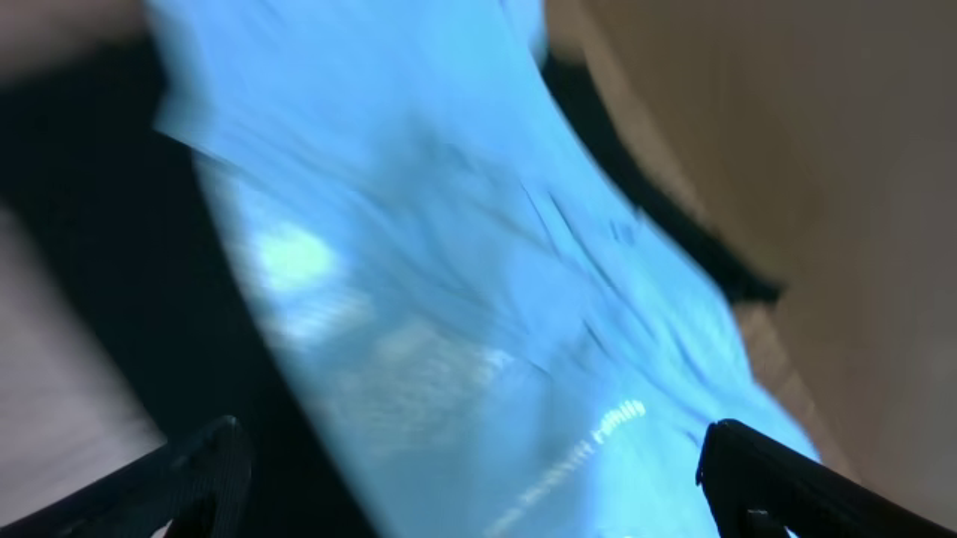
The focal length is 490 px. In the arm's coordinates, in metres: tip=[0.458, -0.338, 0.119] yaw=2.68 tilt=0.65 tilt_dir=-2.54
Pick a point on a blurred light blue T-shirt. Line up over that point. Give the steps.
Blurred light blue T-shirt: pixel (447, 299)
Where the gripper would land: (377, 380)
Error right in the image ~ 0.030 m
Error up in the image ~ 0.035 m
Image right, in the arm's axes = (cos(yaw), sin(yaw)) = (cos(2.68), sin(2.68)) = (-0.895, 0.445)
Image up, in the arm's axes = (-sin(yaw), cos(yaw)) = (-0.445, -0.895)
Move = error right * image right + error up * image up = 0.030 * (-0.895, 0.445) + 0.035 * (-0.445, -0.895) = (-0.042, -0.018) m
Goal = tip + move = (0.458, -0.338) + (-0.042, -0.018) = (0.416, -0.356) m
Length of the move = sqrt((-0.042)**2 + (-0.018)**2) = 0.046 m
Lined up before moving (within 0.02 m)? 0.046 >= 0.02, so no
